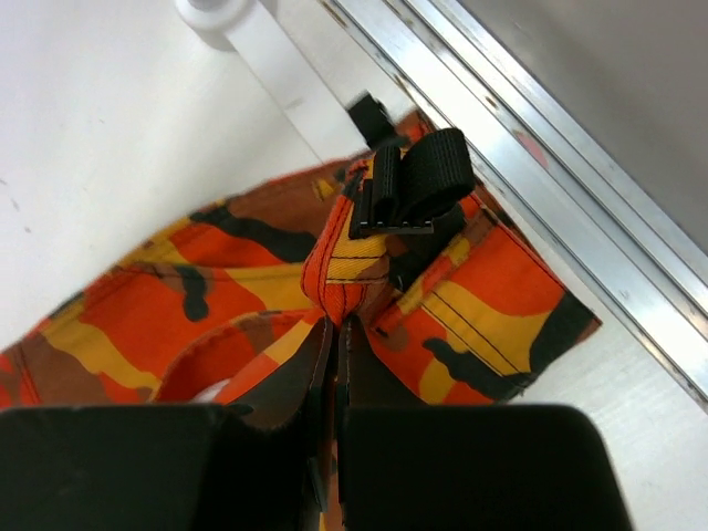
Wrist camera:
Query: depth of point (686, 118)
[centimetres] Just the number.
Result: 22.0
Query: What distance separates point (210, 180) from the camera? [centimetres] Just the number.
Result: 28.6
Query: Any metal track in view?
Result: Yes.
